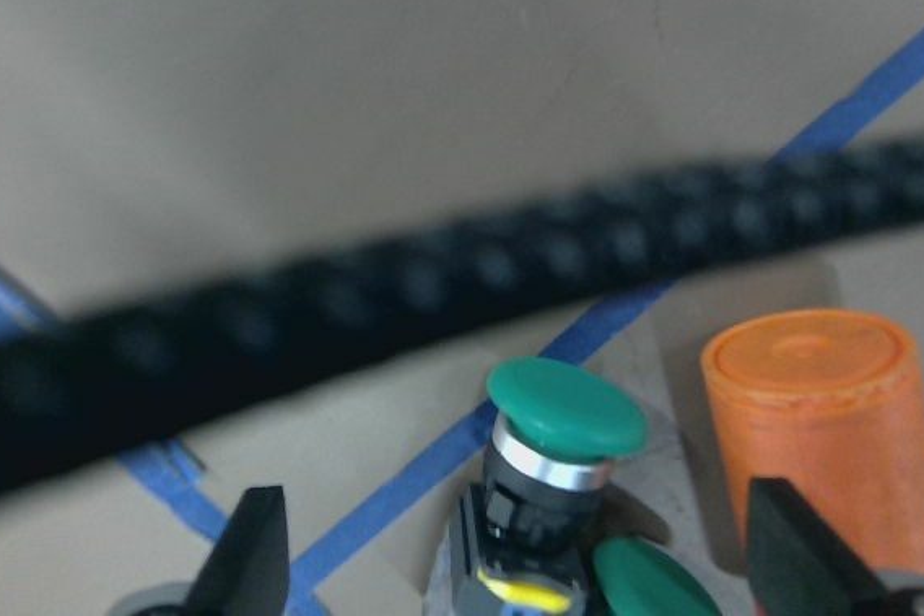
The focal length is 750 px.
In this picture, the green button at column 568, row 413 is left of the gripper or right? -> right
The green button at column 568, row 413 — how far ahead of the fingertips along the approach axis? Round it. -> around 1cm
